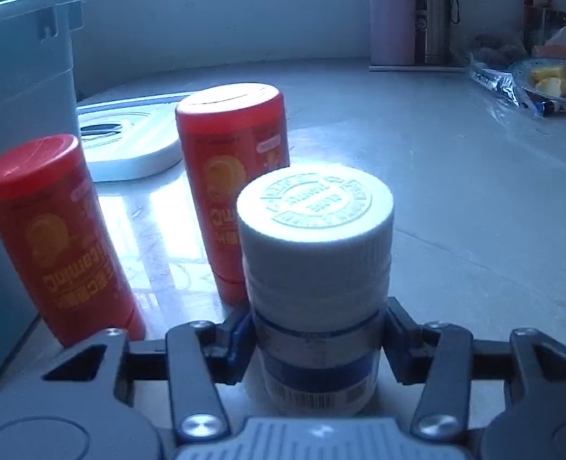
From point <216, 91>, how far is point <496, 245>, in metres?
0.194 m
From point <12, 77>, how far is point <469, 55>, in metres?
0.725 m
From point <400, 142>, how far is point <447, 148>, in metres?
0.047 m
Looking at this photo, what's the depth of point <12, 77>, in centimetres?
17.4 cm
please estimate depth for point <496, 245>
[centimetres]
23.7 cm
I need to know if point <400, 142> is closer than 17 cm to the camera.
No
